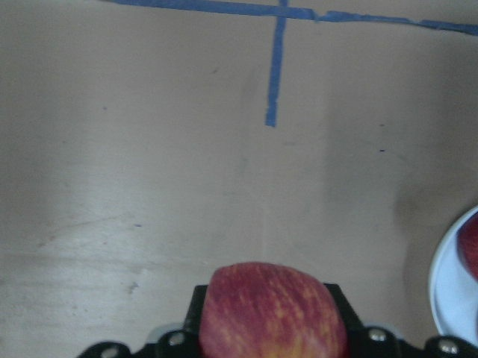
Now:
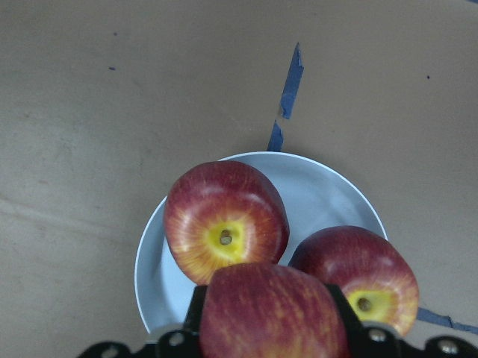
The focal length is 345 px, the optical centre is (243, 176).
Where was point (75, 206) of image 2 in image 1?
[366, 261]
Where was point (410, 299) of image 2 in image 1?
out of view
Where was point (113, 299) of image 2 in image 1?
[403, 327]
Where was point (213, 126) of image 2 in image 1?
[461, 179]
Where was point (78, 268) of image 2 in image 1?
[374, 309]
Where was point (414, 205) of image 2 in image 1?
out of view
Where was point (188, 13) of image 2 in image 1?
[432, 101]
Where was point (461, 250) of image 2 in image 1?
out of view
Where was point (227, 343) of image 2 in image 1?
moved
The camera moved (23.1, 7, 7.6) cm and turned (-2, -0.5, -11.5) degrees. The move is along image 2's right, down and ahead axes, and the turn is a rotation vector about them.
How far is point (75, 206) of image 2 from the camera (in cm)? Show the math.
Match in image 1: (366, 261)
Lens distortion: small
Without the rotation = (366, 261) rotated by (2, 0.5, 11.5) degrees = (350, 272)
Disparity in x = 350 − 75 = 275 px
Pixels from centre = 350 − 243 = 107 px
Depth = (focal length × move right − pixels from centre × move ahead) / disparity = (345 × 23.1 − 107 × 7.6) / 275 = (7969.5 − 813.2) / 275 = 7156.3 / 275 = 26.0 cm
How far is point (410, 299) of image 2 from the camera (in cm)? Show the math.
Match in image 1: out of view, so can't triangulate
Depth ≈ 19.8 cm
